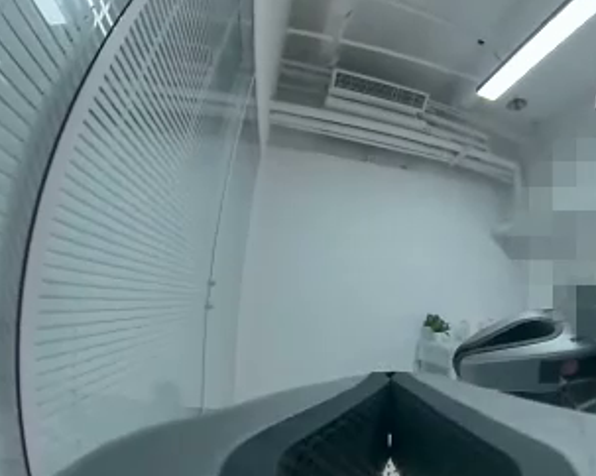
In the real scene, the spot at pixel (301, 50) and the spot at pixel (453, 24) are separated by 1.4 meters, point to point.
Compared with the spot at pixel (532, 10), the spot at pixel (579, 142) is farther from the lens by 0.5 meters.
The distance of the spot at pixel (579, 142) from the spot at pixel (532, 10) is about 1.4 meters.
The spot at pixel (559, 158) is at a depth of 2.3 meters.
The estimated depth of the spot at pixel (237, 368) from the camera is 2.6 meters.
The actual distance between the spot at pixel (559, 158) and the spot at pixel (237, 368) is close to 3.9 meters.
